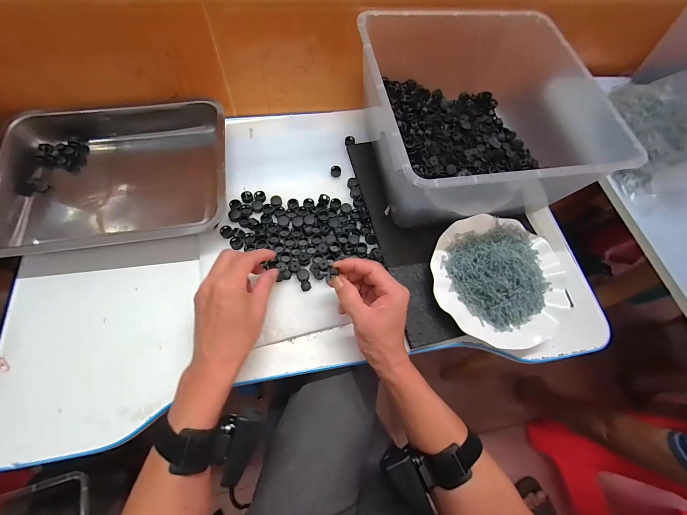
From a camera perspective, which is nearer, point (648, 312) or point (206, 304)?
point (206, 304)

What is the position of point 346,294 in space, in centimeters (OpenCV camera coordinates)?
(0.3, 4.0, 32.5)

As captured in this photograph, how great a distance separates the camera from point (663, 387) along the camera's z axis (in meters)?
0.93

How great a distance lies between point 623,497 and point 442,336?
1.24 meters

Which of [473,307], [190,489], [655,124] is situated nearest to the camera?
[190,489]

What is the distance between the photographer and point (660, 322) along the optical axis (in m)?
0.84

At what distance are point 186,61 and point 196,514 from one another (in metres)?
0.56

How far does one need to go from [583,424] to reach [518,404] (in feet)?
1.21

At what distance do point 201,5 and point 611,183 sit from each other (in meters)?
0.62

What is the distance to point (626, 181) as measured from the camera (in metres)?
0.44

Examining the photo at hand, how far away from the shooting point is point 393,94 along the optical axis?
19.13 inches

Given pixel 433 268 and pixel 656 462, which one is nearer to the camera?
pixel 433 268

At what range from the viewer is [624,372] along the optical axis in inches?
39.58

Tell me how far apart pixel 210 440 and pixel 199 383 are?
0.181ft

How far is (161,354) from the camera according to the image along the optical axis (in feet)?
1.21

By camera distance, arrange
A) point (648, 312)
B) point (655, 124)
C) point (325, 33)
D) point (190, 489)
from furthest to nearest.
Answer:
point (648, 312) > point (655, 124) > point (325, 33) > point (190, 489)

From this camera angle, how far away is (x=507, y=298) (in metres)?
0.38

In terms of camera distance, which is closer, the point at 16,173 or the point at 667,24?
the point at 16,173

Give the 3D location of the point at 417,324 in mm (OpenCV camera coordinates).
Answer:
(98, 88, 391)

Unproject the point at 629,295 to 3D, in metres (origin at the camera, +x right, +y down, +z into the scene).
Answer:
(0.862, 0.115, 0.895)

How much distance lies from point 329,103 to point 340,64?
70 millimetres

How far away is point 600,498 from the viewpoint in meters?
0.71

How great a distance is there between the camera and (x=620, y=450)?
58.2 centimetres
